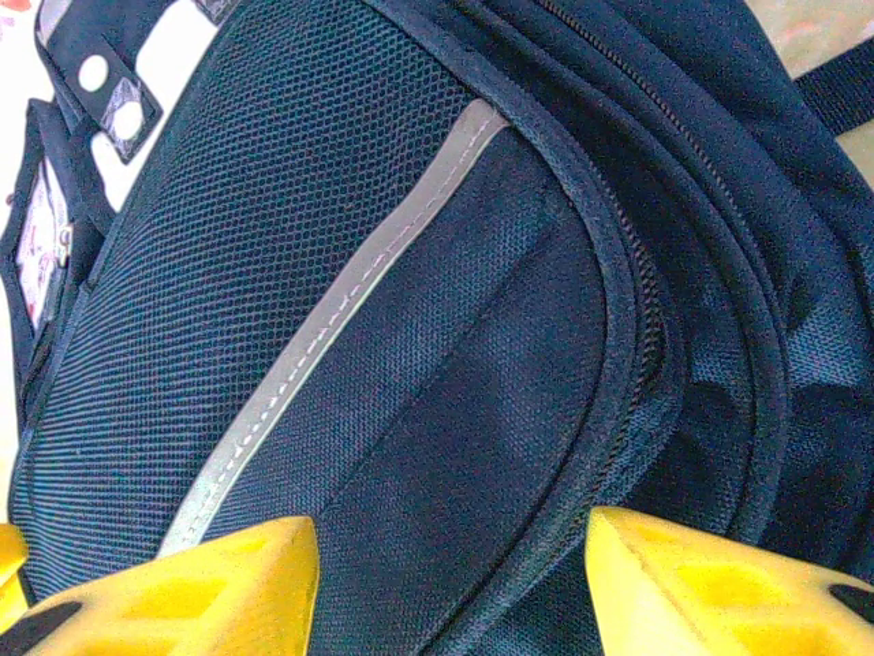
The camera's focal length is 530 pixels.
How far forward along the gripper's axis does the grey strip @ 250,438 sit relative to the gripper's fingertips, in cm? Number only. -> 3.1
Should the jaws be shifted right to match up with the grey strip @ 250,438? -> No
